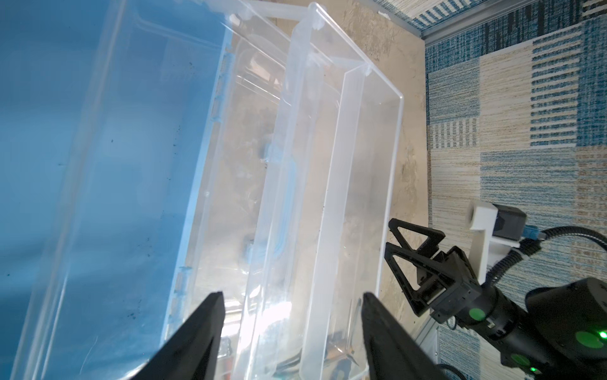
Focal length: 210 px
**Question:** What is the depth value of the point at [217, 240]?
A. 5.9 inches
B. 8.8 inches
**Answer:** B. 8.8 inches

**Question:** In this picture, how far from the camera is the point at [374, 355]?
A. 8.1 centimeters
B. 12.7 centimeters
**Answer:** A. 8.1 centimeters

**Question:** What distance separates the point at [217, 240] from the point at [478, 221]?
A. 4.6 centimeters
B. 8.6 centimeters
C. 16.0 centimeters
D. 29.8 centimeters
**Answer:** D. 29.8 centimeters

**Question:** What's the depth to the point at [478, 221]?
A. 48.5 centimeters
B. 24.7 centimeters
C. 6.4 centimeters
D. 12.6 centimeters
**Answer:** B. 24.7 centimeters

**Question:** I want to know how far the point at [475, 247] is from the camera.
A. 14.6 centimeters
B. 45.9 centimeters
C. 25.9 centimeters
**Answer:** C. 25.9 centimeters

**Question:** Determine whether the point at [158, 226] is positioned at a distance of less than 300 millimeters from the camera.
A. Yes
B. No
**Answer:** A. Yes

